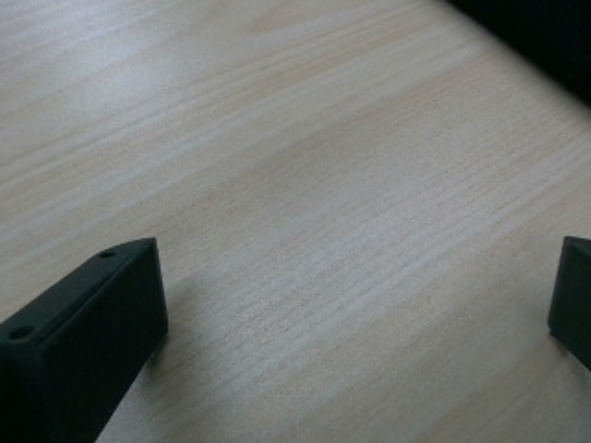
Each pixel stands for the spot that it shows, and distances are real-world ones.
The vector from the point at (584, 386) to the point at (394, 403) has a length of 1.8 inches.
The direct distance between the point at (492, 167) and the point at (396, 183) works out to 1.2 inches.
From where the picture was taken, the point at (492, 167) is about 4.7 inches away.
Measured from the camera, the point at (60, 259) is 4.4 inches away.
